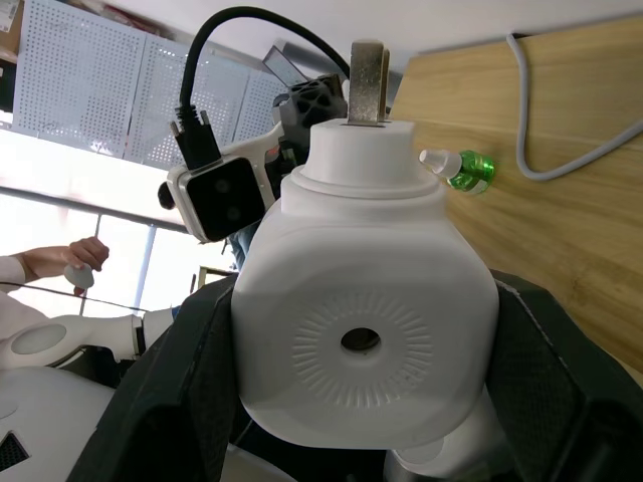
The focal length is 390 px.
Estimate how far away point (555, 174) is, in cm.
34.1
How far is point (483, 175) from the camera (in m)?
0.415
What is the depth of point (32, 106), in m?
1.203
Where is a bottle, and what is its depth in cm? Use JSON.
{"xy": [467, 171], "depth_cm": 41.2}
